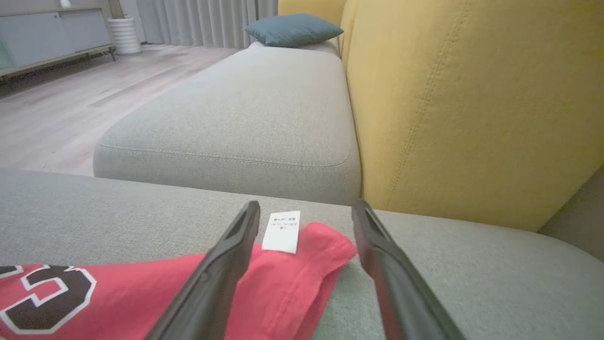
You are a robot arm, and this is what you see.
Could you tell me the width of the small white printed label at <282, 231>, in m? 0.025
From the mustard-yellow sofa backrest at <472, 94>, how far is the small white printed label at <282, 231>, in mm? 271
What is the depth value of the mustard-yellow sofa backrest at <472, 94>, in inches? 10.4
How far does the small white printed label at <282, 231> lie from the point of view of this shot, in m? 0.175
